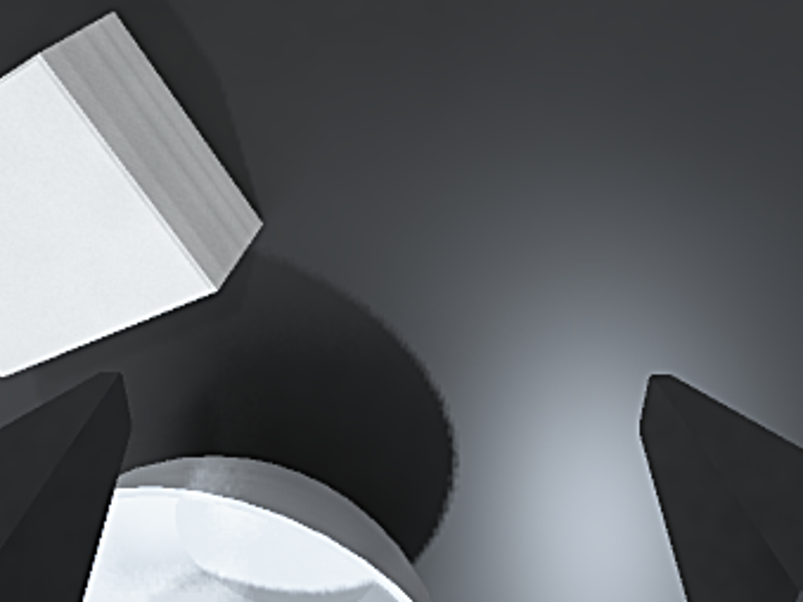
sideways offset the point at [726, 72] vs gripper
Roughly 6.0 cm right.

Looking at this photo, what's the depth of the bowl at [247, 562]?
I'd estimate 23.4 cm.

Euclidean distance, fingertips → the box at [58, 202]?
Approximately 7.6 cm.

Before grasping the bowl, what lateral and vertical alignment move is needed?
Shift 4.1 cm left and 12.3 cm down.

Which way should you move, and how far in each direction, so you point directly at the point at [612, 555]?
Slide 5.9 cm right and 9.3 cm down.

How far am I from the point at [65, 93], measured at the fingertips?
I'd put it at 7.7 cm.

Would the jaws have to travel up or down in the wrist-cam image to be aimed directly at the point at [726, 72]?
Direction: up.

